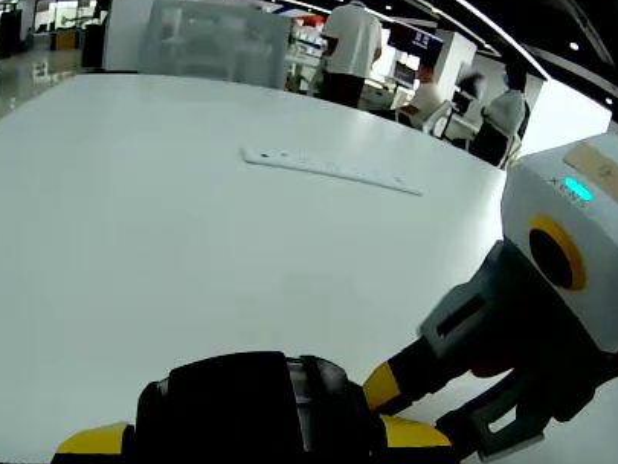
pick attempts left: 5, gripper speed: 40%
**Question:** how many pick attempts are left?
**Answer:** there are 5 pick attempts left.

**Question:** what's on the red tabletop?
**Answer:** the tabletop is white, not red

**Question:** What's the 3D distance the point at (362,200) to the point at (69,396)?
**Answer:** around 35.1 centimetres

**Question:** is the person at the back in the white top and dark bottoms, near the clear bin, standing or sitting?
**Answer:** they're standing up.

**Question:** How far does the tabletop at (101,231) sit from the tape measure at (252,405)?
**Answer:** around 20.9 centimetres

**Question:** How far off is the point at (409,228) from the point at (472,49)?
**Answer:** around 656.6 centimetres

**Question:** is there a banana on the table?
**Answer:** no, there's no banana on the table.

